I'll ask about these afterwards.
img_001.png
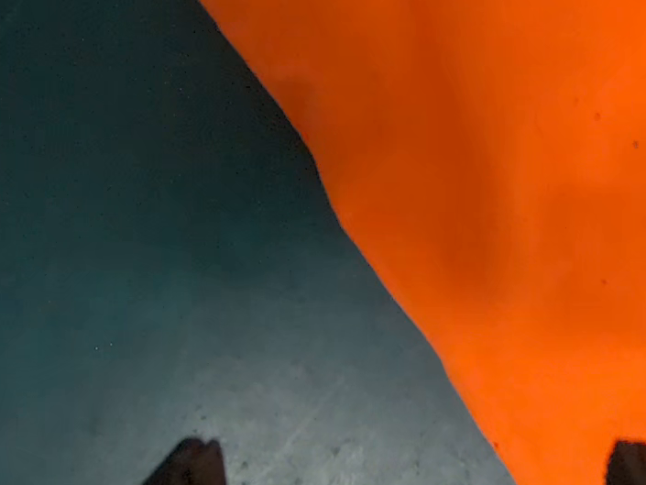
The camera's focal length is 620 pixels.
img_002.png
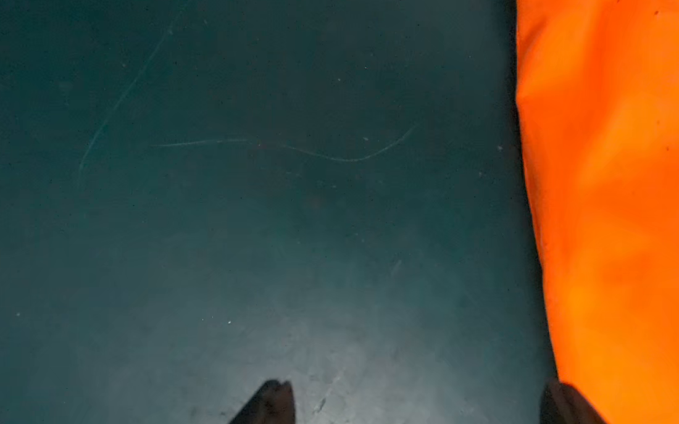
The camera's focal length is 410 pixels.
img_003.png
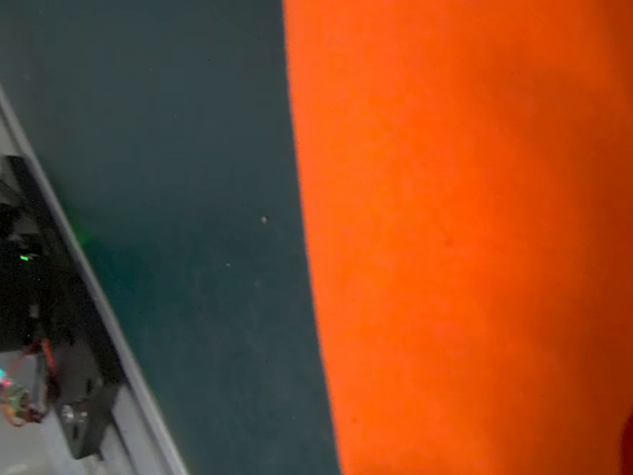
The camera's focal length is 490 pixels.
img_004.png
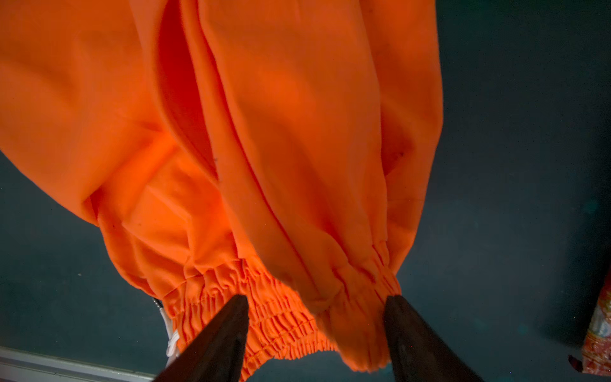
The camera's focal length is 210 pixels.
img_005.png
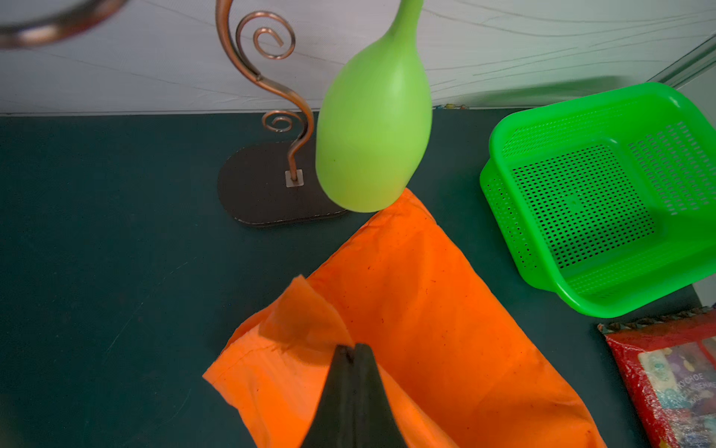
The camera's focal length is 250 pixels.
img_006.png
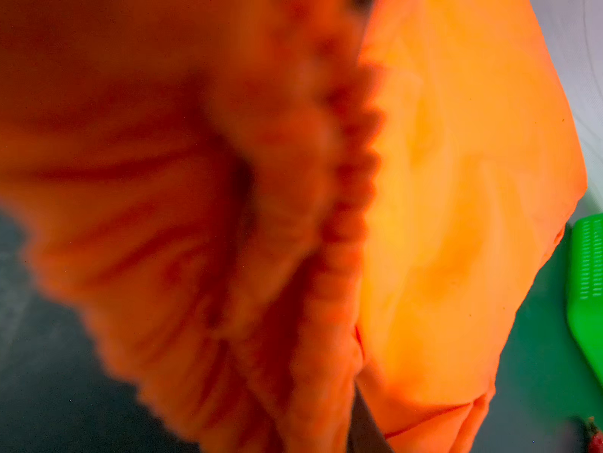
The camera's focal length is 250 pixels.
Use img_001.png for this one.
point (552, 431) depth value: 15.5 cm
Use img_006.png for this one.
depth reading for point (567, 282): 35.4 cm
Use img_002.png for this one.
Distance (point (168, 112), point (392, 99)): 9.4 cm
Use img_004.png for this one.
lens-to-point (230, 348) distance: 8.4 cm
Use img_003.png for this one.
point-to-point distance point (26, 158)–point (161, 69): 17.8 cm
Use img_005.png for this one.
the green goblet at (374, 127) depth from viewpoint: 14.1 cm
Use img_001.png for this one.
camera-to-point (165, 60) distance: 15.4 cm
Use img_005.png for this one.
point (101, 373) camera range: 30.0 cm
